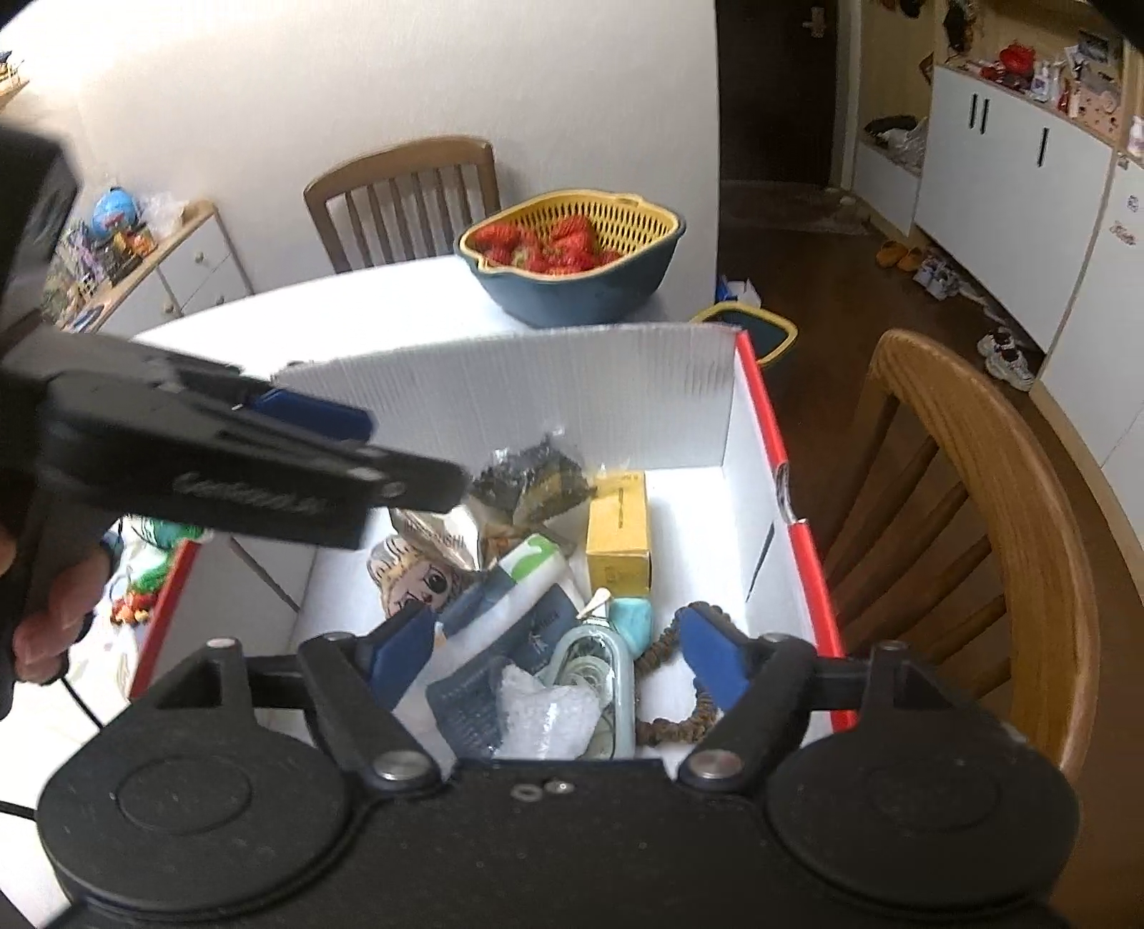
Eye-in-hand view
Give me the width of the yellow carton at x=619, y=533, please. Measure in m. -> 0.03 metres.
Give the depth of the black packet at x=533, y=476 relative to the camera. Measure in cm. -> 27 centimetres.
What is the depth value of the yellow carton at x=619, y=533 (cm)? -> 26 centimetres.
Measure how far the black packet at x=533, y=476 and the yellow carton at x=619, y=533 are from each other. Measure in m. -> 0.05 metres.
